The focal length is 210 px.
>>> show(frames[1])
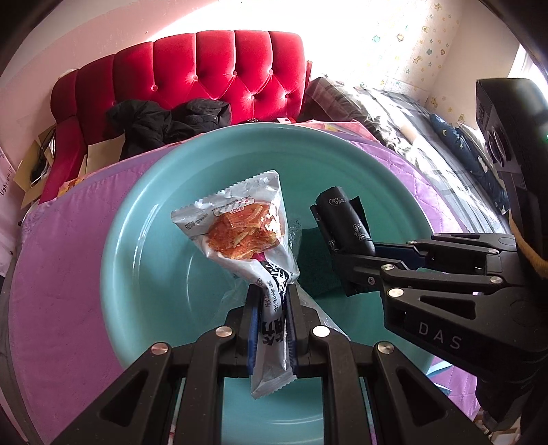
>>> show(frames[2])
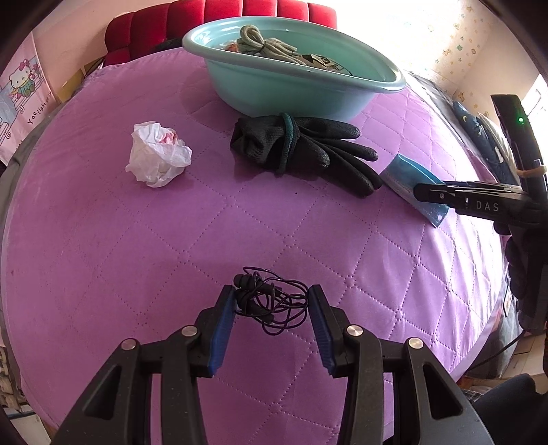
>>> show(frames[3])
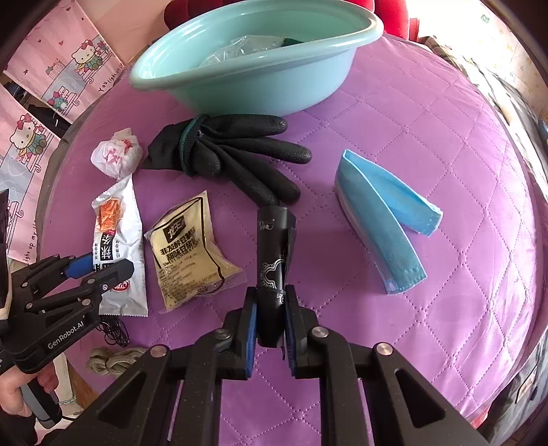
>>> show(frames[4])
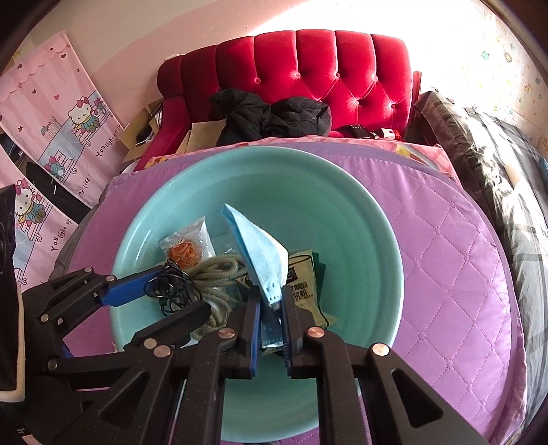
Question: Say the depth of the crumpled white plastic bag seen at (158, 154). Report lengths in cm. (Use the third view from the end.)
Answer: About 12.1 cm from the camera.

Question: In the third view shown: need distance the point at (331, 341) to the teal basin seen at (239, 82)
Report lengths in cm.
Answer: About 16.3 cm, straight-line.

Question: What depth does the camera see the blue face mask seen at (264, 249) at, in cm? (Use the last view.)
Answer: Estimated at 12.1 cm.

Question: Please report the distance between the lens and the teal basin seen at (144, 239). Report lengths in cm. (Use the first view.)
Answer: 14.2 cm, roughly.

